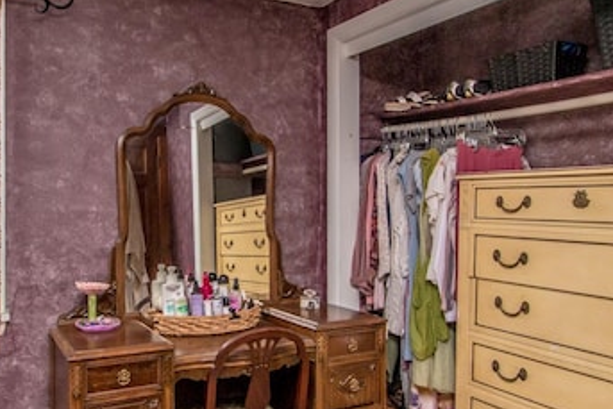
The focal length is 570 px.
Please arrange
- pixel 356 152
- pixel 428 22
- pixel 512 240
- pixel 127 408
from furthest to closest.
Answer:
pixel 356 152 → pixel 428 22 → pixel 512 240 → pixel 127 408

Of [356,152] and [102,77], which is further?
[356,152]

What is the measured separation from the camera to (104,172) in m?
2.55

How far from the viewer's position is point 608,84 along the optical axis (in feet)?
7.70

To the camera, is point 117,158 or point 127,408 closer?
point 127,408

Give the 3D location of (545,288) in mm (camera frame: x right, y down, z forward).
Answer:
(855, 311, 2157)

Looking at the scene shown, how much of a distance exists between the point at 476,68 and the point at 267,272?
5.17 feet

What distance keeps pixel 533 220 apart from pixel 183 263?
1.51m

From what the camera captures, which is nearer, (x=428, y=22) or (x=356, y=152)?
(x=428, y=22)

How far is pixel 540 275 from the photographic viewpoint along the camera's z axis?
2175 mm

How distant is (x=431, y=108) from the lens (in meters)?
3.03

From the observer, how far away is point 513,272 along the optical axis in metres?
2.27

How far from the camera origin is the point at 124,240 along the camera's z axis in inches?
99.8

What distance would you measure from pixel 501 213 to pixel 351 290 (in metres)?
1.07

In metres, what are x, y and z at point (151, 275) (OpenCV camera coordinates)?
(-0.73, 0.34, 2.60)

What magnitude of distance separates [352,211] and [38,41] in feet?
5.78

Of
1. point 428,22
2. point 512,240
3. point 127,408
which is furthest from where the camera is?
point 428,22

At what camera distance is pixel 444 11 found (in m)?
2.61

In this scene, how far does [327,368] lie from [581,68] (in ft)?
5.45

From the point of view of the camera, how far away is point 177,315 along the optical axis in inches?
98.0

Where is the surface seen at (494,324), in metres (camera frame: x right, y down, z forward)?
(0.73, 0.48, 2.32)

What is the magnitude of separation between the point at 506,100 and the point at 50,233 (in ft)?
6.95

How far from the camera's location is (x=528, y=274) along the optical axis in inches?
87.3
